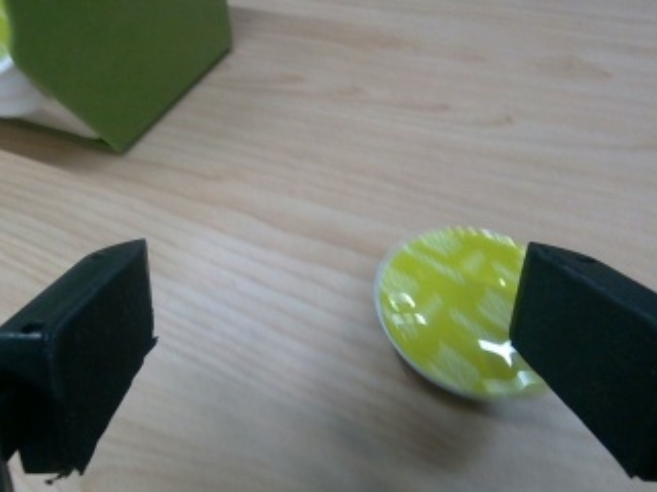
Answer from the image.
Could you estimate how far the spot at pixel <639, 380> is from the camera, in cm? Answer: 7.1 cm
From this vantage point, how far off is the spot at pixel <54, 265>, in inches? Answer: 6.8 in
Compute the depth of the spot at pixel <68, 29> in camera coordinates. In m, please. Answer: 0.166 m
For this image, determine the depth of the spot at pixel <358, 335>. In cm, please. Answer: 15.7 cm
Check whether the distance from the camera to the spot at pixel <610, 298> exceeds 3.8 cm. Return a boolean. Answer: true
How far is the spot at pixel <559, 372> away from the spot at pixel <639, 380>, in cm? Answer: 1.8 cm
